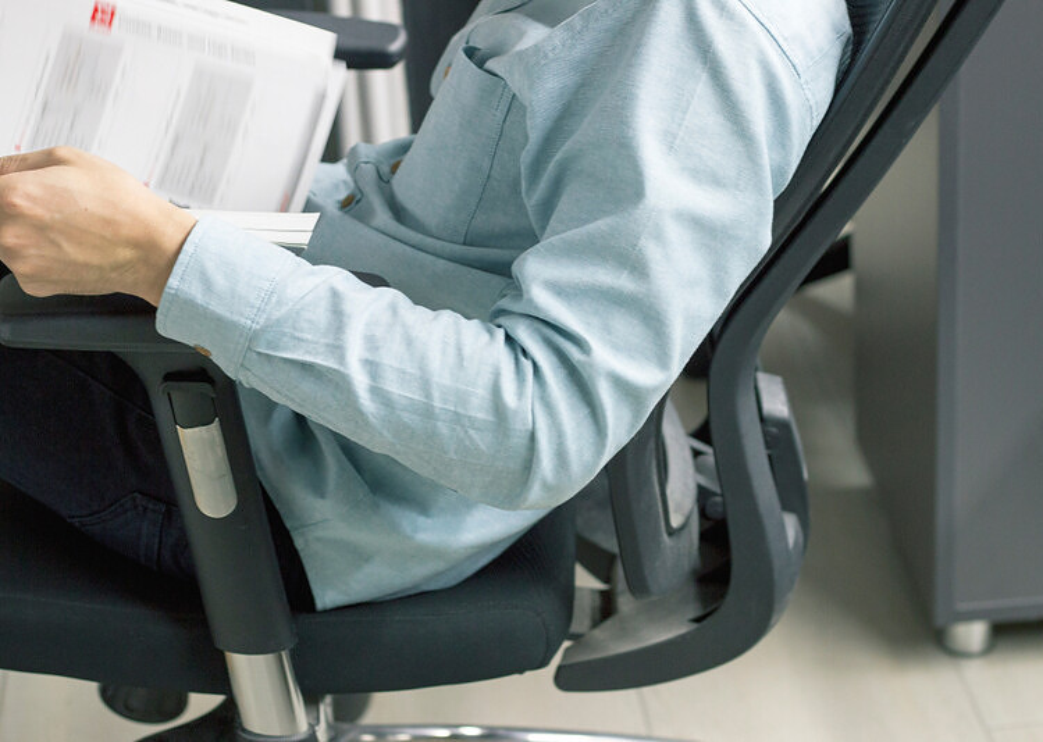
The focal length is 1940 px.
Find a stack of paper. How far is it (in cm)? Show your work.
Position in the image: (271, 225)
Edge pixels: (192, 210), (310, 234)
Span in pixels = √((310 - 192)² + (234 - 210)²) = 120 px
True span ≈ 9.5 cm
Distance = focal length · true span / span in pixels = 1940 · 9.5 / 120 = 153.6 cm
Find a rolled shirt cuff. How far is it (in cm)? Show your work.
Position in the image: (220, 291)
Edge pixels: (196, 349), (245, 232)
Span in pixels = √((245 - 196)² + (349 - 232)²) = 127 px
True span ≈ 9.4 cm
Distance = focal length · true span / span in pixels = 1940 · 9.4 / 127 = 143.6 cm
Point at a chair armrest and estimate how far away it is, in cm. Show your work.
Position in the image: (358, 38)
Edge pixels: (273, 10), (403, 54)
Span in pixels = √((403 - 273)² + (54 - 10)²) = 137 px
True span ≈ 14.8 cm
Distance = focal length · true span / span in pixels = 1940 · 14.8 / 137 = 209.6 cm
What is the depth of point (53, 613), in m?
1.612
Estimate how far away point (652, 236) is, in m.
1.415
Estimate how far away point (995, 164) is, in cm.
220.5
